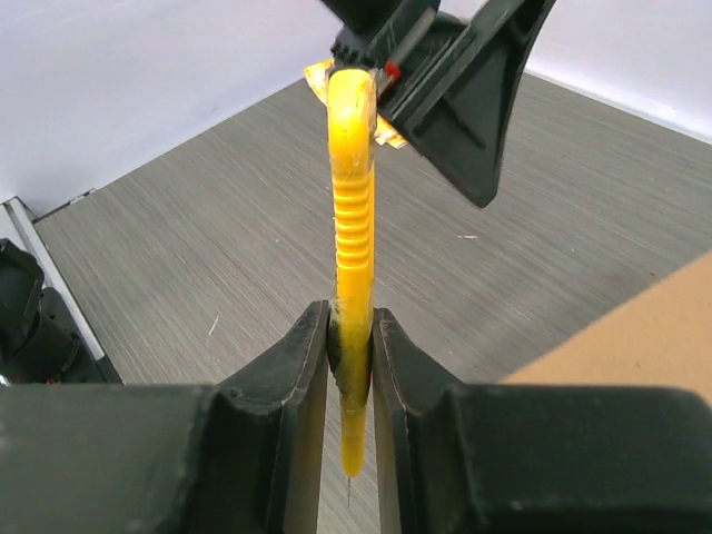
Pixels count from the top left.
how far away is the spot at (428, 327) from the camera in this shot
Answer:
0.429 m
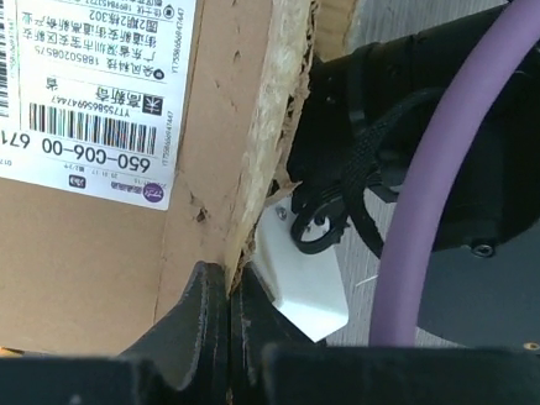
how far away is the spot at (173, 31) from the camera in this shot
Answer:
0.132 m
